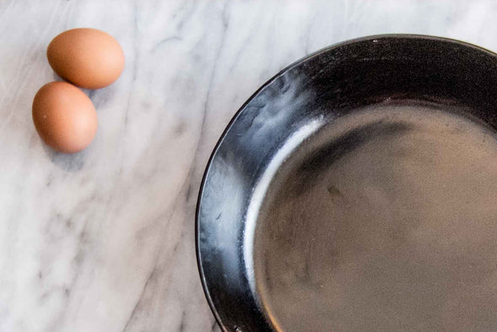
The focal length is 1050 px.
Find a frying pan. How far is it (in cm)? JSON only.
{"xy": [393, 242], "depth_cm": 79.2}
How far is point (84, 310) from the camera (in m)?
0.786
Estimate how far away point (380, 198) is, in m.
0.797
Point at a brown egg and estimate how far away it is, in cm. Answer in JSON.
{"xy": [86, 57], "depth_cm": 77.0}
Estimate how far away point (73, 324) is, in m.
0.785
